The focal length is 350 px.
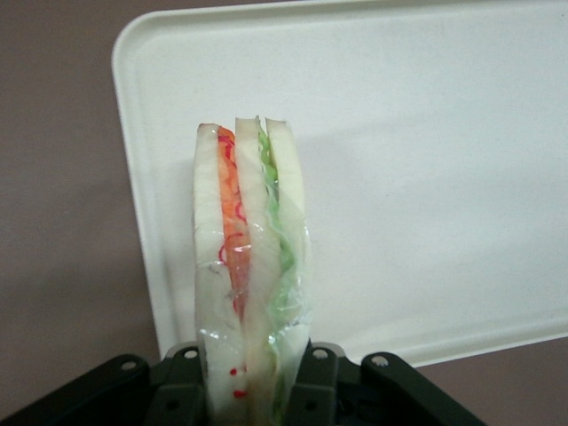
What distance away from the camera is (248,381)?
0.356 ft

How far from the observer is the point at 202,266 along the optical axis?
0.11 metres

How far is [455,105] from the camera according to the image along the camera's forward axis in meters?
0.26

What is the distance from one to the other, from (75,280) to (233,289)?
17.7cm

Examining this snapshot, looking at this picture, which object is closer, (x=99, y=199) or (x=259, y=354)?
(x=259, y=354)

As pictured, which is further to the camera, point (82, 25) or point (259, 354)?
point (82, 25)

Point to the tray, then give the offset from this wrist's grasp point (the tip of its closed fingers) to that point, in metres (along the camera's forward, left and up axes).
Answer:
(426,159), offset (0.096, -0.118, 0.097)

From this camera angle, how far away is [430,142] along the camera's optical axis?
25.9cm

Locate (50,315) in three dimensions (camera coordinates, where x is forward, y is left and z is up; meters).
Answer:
(0.234, 0.162, -0.067)

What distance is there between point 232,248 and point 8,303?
209mm

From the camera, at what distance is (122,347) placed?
0.24m

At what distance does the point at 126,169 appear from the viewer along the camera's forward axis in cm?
23.5

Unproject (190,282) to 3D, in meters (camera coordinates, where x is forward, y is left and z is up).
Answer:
(0.242, 0.068, -0.046)

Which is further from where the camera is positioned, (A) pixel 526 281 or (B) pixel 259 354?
(A) pixel 526 281

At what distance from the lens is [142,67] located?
23.1cm

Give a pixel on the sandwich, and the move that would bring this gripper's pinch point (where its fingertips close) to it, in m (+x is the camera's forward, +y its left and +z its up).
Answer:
(249, 266), offset (-0.047, 0.000, 0.036)

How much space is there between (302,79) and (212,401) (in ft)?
0.69

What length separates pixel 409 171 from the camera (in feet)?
0.85

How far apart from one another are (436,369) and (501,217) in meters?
0.13
